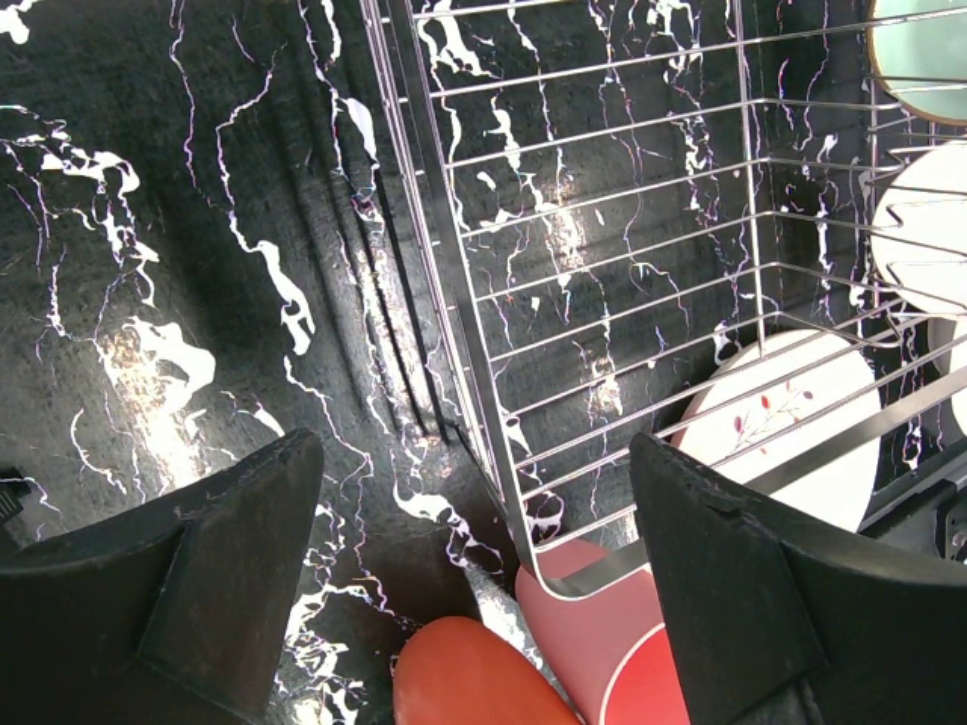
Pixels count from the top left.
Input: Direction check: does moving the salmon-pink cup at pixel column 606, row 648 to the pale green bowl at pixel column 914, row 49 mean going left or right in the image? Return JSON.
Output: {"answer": "right"}
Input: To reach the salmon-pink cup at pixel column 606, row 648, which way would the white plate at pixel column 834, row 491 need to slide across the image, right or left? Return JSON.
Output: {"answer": "left"}
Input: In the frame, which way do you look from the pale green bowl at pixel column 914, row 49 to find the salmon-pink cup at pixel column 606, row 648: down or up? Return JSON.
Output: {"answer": "down"}
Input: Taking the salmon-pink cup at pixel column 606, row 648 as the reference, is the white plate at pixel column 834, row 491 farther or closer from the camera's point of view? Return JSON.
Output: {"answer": "farther"}
